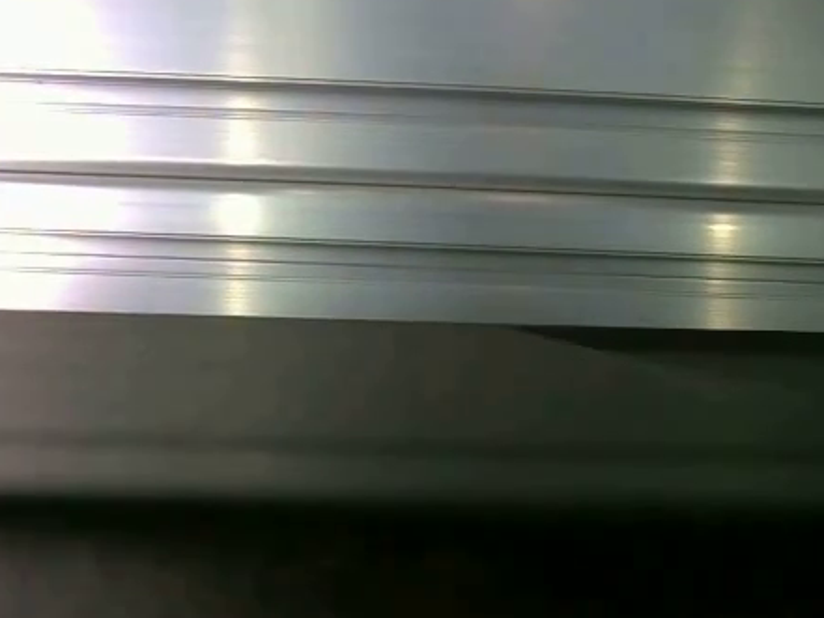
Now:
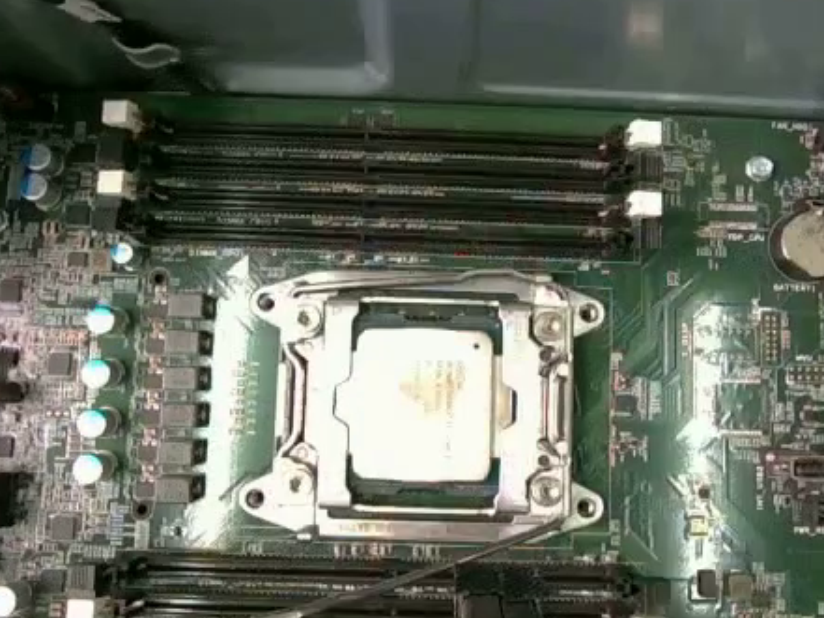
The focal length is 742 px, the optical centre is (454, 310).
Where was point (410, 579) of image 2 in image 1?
out of view
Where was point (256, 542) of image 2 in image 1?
out of view
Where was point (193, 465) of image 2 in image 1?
out of view
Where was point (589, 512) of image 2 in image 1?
out of view
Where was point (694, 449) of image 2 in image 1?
out of view
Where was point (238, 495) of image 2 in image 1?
out of view
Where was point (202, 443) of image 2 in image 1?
out of view
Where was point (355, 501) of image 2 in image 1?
out of view
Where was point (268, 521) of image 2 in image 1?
out of view
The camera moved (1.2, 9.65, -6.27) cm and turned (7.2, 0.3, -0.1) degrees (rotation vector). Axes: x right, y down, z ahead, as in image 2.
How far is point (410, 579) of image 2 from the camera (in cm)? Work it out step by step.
In image 1: out of view, so can't triangulate
Depth ≈ 20.6 cm
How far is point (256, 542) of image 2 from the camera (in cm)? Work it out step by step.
In image 1: out of view, so can't triangulate
Depth ≈ 20.8 cm
